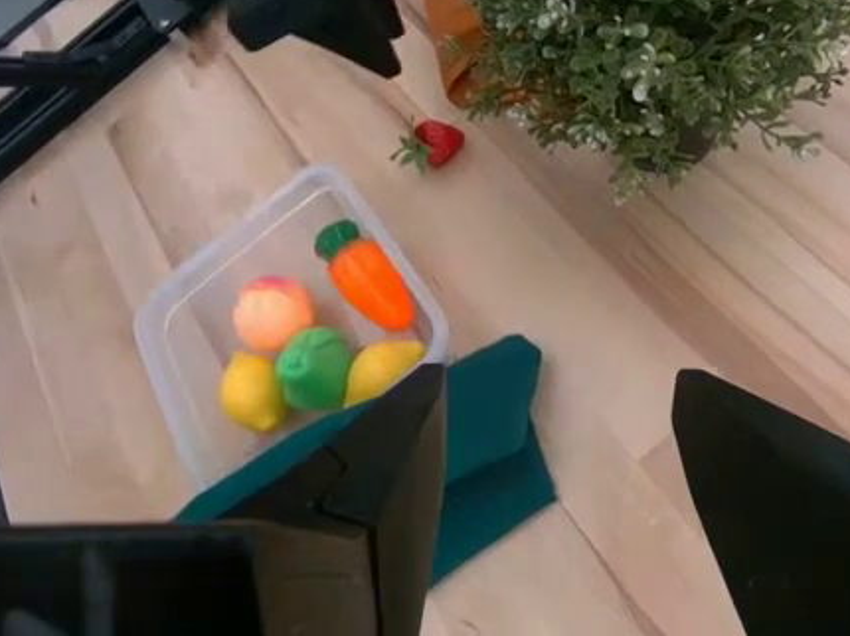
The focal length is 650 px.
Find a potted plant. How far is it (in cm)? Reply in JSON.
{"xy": [675, 14], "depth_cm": 26.9}
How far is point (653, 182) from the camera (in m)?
0.414
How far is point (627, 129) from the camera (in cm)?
29.0
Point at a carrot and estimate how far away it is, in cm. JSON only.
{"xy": [366, 279], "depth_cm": 40.5}
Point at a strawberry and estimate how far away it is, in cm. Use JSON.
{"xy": [431, 145], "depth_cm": 45.5}
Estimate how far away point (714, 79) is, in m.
0.271
